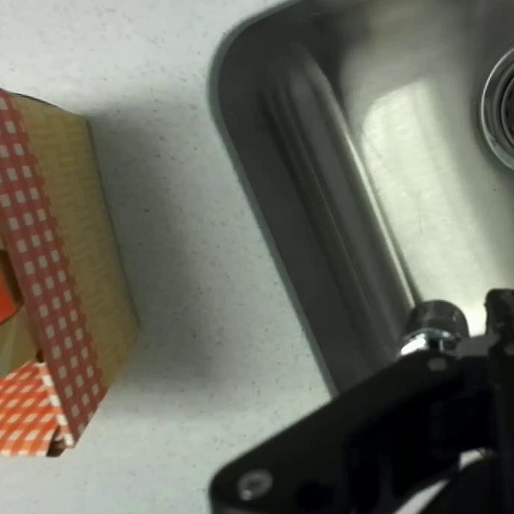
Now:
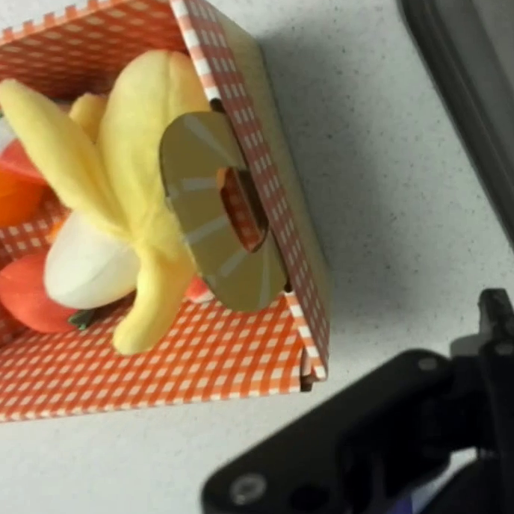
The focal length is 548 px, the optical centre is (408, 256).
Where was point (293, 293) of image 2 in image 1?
[44, 364]
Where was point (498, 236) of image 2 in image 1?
[292, 321]
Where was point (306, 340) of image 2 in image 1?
[56, 408]
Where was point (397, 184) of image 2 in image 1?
[205, 261]
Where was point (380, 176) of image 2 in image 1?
[190, 253]
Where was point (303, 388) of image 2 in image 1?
[51, 453]
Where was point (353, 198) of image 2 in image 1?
[165, 268]
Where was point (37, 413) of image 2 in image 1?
out of view
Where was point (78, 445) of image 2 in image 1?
out of view
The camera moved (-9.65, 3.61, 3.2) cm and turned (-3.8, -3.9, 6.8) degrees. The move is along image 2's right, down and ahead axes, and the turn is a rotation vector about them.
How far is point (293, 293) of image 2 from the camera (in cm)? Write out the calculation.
Match in image 1: (44, 364)
Lens distortion: small
With the camera's turn undone = (44, 364) rotated by (3.8, 3.9, -6.8) degrees = (112, 361)
Parallax in x = 112 - 293 = -181 px
Pixels from centre = 112 - 408 = -296 px
Depth = (focal length × move right - pixels from centre × move ahead) / parallax = (548 × (-9.65) - (-296) × 3.2) / (-181) = (-5288.2 - (-947.2)) / (-181) = -4341 / (-181) = 24.0 cm
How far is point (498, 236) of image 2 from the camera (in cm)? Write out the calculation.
Match in image 1: (292, 321)
Lens distortion: small
With the camera's turn undone = (292, 321) rotated by (3.8, 3.9, -6.8) degrees = (337, 295)
Parallax in x = 337 - 498 = -161 px
Pixels from centre = 337 - 408 = -71 px
Depth = (focal length × move right - pixels from centre × move ahead) / parallax = (548 × (-9.65) - (-71) × 3.2) / (-161) = (-5288.2 - (-227.2)) / (-161) = -5061 / (-161) = 31.4 cm
